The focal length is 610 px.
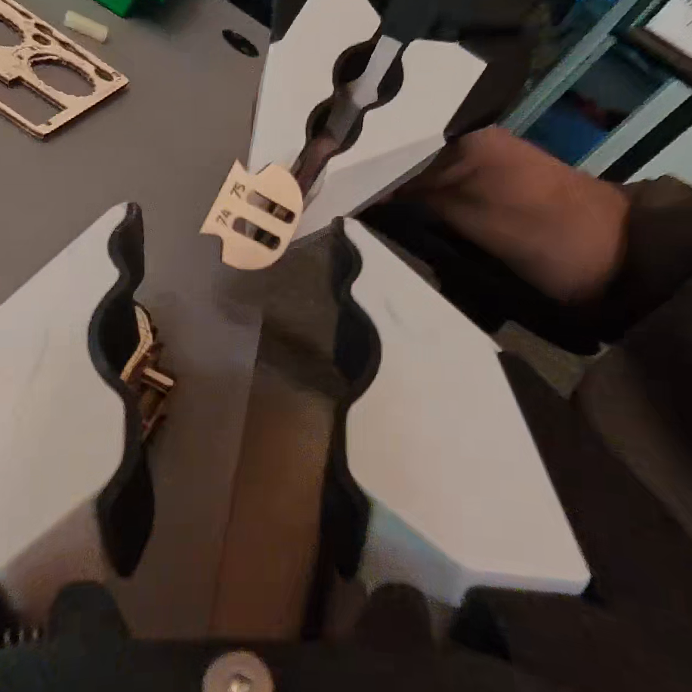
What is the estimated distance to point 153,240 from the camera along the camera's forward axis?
26.2cm

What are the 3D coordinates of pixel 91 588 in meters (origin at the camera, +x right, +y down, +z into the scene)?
(-0.026, 0.024, 0.060)

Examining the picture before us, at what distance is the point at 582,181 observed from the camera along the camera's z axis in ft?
1.28

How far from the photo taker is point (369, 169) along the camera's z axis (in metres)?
0.17

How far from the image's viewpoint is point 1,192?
0.22m

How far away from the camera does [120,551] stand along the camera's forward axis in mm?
74

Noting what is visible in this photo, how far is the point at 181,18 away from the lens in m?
0.43

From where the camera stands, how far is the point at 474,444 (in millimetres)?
83

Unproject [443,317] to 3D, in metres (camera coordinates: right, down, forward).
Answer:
(0.014, -0.006, 0.103)

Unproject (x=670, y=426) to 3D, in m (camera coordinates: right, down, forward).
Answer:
(0.124, 0.028, 0.272)

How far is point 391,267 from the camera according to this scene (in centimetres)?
11.5

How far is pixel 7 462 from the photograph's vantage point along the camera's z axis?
7.0 cm
